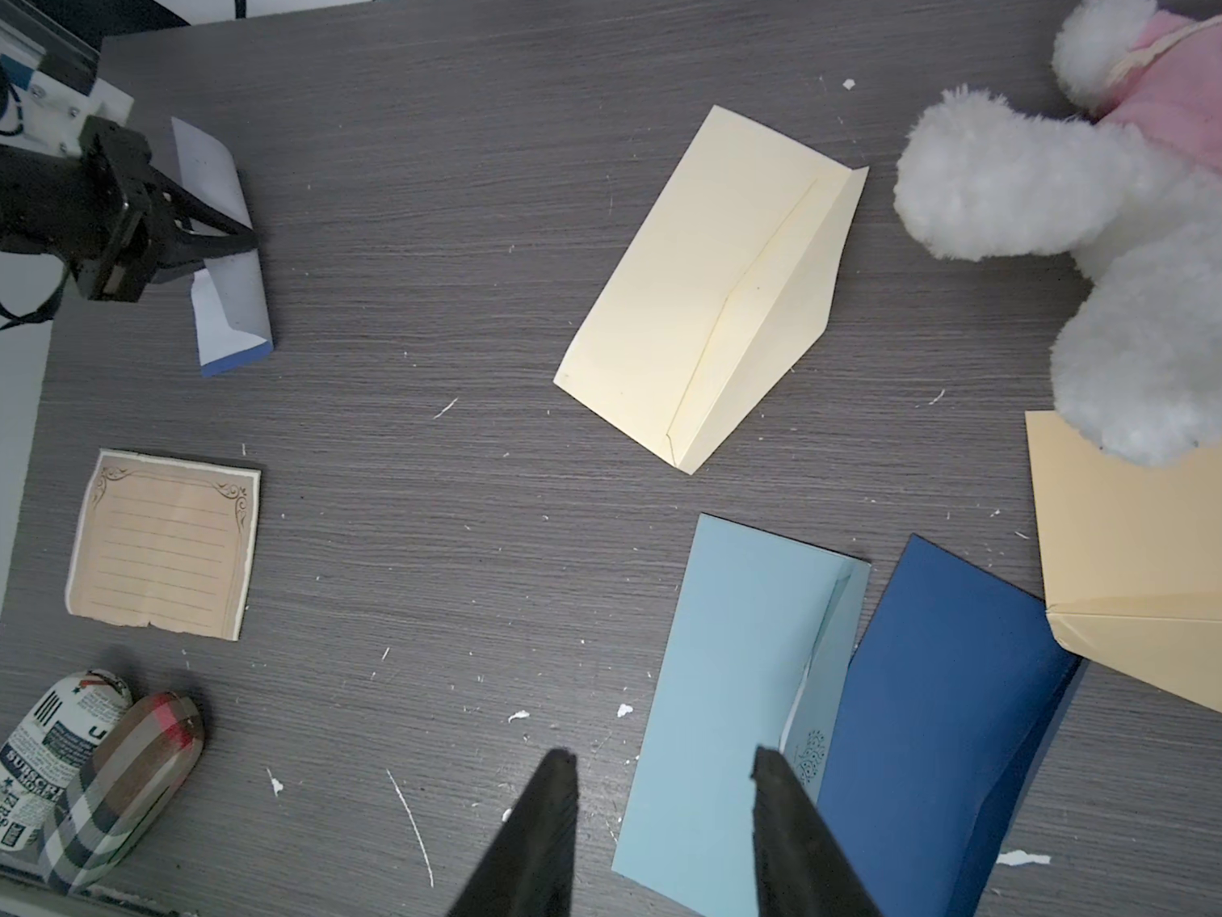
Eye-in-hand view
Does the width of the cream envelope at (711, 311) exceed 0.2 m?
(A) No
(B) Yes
(A)
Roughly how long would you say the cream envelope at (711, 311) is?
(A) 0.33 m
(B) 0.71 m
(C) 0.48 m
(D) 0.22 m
(D)
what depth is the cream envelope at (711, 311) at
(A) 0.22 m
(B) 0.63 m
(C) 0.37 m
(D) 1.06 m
(C)
